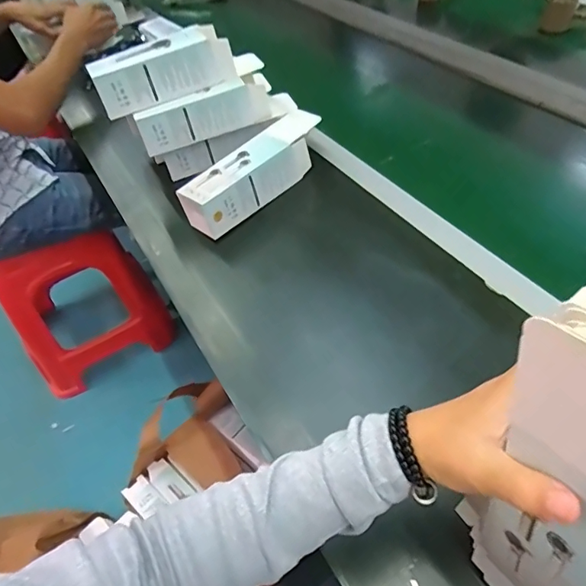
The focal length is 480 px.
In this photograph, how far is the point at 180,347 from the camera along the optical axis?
1454 millimetres

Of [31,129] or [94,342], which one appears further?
[94,342]

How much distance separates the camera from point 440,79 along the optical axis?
185.7cm

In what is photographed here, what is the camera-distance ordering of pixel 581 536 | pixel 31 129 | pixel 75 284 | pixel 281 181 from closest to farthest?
pixel 581 536
pixel 281 181
pixel 31 129
pixel 75 284

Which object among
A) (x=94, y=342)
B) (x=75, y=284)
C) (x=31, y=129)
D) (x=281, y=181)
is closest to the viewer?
(x=281, y=181)

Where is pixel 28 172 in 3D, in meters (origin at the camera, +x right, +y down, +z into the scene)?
(-0.586, -0.267, 1.062)

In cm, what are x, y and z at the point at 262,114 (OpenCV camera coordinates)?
(-4.5, -26.7, 71.5)

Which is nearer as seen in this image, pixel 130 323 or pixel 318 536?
pixel 318 536

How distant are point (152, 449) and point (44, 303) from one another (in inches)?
29.69

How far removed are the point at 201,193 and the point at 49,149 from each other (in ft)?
2.587

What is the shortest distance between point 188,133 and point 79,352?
0.875 m

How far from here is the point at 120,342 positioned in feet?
4.585

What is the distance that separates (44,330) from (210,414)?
19.33 inches

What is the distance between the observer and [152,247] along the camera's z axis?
67.4 centimetres

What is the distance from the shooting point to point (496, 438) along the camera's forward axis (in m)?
0.253

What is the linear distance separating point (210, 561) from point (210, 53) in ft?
2.051

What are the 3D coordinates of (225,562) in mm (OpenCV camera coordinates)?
(-43, 171, 303)

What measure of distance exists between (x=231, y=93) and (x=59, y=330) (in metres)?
1.265

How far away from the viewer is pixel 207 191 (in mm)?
616

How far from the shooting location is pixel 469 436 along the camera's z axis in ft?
0.875

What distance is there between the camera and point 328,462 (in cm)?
30.3

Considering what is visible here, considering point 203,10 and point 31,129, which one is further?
point 203,10

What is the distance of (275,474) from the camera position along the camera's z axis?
31.7 cm
